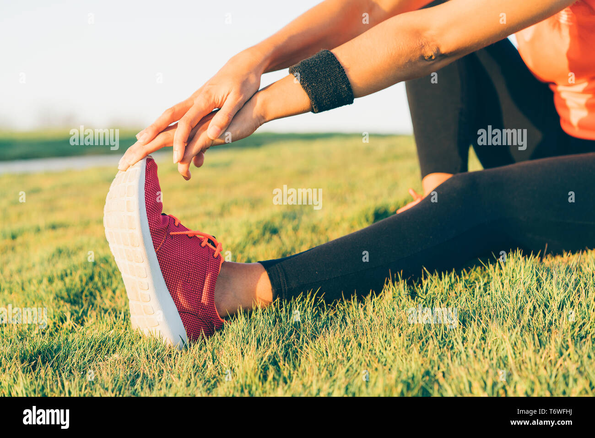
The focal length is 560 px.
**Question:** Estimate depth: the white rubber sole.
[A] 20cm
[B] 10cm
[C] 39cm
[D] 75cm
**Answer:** D

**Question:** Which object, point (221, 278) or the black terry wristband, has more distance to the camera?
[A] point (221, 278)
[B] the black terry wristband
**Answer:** A

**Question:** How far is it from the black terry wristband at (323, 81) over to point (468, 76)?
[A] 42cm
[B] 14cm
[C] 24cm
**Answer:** A

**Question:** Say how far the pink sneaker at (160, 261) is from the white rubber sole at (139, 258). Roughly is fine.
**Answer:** 3cm

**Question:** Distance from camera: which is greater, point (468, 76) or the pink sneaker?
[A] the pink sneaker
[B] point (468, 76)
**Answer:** B

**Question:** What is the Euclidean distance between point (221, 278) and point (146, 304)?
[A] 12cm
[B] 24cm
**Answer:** A

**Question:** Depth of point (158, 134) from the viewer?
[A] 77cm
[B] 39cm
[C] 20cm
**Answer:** A

